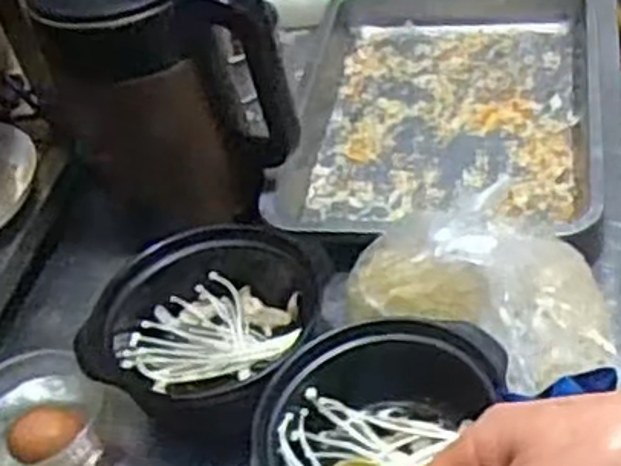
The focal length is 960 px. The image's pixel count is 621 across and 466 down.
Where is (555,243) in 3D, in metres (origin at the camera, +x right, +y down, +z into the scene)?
(0.186, 0.008, 0.714)

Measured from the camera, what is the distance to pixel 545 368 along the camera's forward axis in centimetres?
64.8

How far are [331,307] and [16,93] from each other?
1.227 ft

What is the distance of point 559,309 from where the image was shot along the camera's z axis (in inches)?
26.34

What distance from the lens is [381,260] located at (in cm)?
70.3

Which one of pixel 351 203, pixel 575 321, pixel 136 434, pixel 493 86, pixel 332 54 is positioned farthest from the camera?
pixel 332 54

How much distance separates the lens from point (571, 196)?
2.736ft

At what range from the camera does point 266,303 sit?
0.798m

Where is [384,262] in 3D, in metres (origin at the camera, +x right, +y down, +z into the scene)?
(0.054, 0.021, 0.700)

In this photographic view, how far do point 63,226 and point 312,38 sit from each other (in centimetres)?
35.6

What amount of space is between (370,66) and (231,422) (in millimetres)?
438

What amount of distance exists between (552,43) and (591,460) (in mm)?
701

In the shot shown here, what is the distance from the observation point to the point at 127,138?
864 millimetres

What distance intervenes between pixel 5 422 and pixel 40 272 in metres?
0.171

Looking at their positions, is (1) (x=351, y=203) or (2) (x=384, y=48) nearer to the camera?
(1) (x=351, y=203)

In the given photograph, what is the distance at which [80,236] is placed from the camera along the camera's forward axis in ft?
2.906

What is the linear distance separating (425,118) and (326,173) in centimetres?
12.0

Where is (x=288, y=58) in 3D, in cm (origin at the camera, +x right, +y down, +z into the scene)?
(-2.3, -19.5, 109.3)

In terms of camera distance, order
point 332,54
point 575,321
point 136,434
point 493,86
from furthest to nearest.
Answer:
point 332,54, point 493,86, point 136,434, point 575,321

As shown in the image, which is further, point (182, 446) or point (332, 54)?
point (332, 54)

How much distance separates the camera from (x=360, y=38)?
1.053 meters

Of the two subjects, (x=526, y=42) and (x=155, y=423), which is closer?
(x=155, y=423)

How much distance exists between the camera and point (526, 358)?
65.3cm
